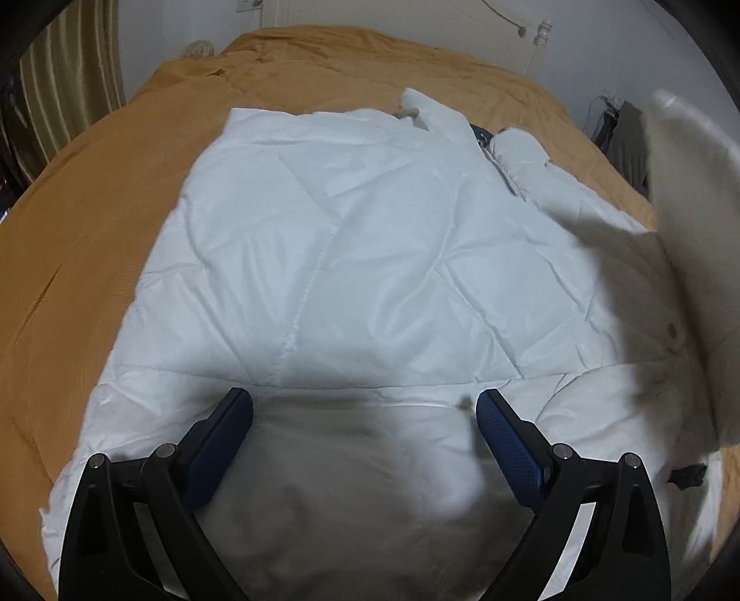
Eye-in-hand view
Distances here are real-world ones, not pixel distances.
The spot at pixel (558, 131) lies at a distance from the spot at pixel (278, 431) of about 100.8 cm.
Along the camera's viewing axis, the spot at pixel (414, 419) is 11.8 cm out.
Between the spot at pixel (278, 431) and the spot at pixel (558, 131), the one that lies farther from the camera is the spot at pixel (558, 131).
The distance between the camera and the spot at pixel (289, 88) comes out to 40.2 cm.
